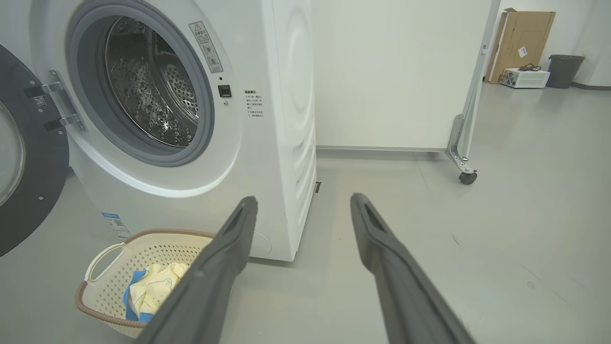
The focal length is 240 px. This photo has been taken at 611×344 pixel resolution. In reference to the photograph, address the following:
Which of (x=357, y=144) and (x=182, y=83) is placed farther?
(x=357, y=144)

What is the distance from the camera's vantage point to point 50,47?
1.441 ft

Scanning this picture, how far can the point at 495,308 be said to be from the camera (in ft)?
1.707

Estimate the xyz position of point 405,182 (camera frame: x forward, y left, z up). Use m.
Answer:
(0.974, -0.410, -0.044)

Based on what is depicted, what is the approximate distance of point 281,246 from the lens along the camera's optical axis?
0.604 m

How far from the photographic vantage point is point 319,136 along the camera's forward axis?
1.117 metres

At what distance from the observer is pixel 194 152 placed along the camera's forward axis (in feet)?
1.686

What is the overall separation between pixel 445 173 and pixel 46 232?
1.561 metres

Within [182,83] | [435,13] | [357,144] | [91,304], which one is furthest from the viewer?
[357,144]

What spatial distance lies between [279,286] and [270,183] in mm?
285

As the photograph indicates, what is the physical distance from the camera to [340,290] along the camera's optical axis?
58.6 cm

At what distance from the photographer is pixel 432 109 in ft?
3.232

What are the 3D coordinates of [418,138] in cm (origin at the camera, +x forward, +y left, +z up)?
(105.8, -50.3, 14.8)

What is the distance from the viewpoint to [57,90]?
1.569 feet

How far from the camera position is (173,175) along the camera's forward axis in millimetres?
571

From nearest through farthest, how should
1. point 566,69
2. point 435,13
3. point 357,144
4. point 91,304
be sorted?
point 91,304 → point 435,13 → point 357,144 → point 566,69

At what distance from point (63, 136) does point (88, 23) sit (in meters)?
0.257

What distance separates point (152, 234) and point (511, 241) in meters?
0.987

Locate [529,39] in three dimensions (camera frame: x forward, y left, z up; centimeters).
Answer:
(219.2, -215.4, 128.2)

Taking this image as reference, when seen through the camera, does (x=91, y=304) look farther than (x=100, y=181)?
No

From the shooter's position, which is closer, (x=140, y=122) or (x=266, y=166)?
(x=266, y=166)

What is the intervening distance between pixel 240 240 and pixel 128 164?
64.3cm

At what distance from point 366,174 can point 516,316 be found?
2.138ft
